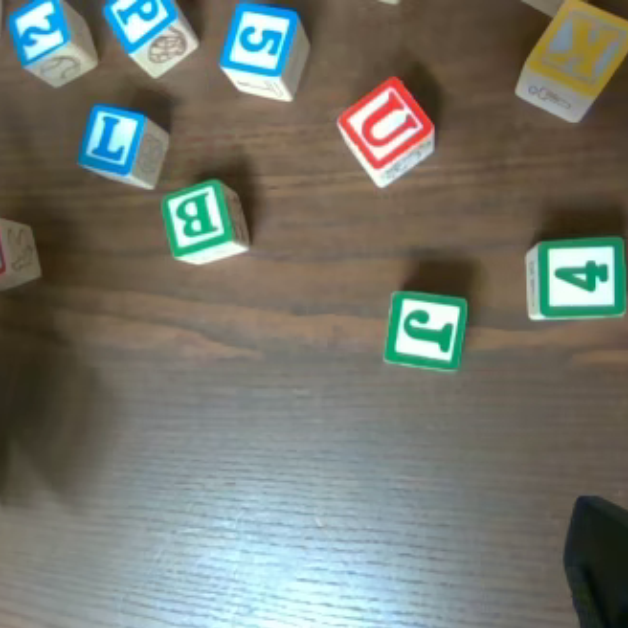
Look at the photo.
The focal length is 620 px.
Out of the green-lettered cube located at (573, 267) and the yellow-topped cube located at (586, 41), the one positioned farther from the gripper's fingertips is the yellow-topped cube.
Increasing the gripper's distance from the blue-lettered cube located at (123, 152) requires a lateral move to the right.
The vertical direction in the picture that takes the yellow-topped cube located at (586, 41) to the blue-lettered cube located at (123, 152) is down.
